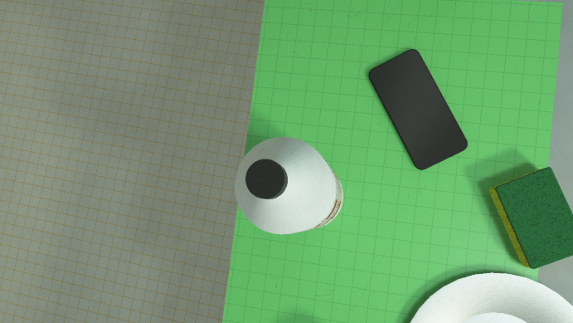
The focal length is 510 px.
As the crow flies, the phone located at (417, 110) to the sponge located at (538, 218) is 196 millimeters.
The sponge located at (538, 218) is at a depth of 604 millimeters.
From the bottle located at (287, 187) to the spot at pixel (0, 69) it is 1766 millimeters.
